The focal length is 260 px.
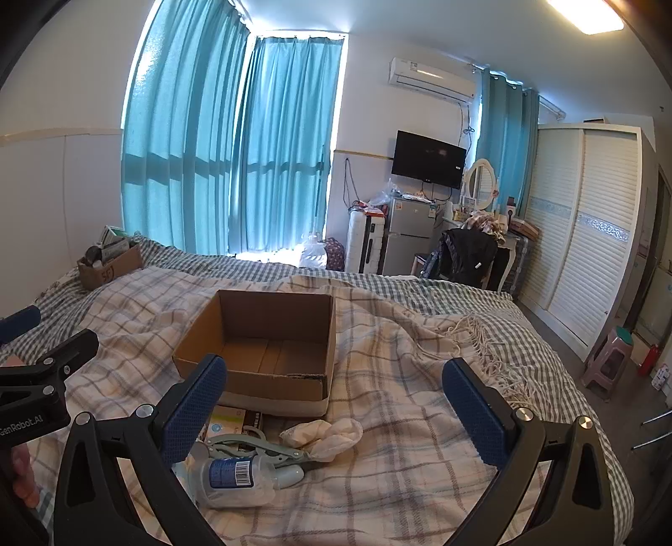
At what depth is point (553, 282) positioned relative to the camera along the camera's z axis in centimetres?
188.6

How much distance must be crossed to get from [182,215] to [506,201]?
9.879ft

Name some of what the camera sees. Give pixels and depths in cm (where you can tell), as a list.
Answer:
- small green-and-white box (225, 422): 29.8 cm
- empty open cardboard box (269, 340): 49.5 cm
- wardrobe (588, 235)
- blue label (235, 475): 18.9 cm
- crumpled white cloth (326, 435): 28.1 cm

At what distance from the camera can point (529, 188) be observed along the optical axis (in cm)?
218.3

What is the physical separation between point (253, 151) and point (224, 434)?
255.2 cm

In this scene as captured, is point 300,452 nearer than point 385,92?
Yes

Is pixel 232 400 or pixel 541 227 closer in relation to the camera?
pixel 232 400

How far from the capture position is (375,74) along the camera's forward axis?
186.8cm

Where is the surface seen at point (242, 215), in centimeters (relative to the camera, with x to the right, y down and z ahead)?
(-94.4, -67.1, 243.3)

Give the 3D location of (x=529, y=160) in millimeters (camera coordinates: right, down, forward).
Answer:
(2158, -1349, 2042)

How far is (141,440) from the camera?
45mm

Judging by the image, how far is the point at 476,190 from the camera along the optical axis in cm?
224.1

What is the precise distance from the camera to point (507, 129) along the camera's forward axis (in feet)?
6.56

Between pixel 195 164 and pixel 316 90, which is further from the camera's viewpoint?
pixel 316 90

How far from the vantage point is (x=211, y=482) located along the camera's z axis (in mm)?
179

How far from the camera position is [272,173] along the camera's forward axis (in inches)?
92.25

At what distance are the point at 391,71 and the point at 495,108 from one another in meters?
1.18

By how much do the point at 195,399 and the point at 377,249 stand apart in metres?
2.15
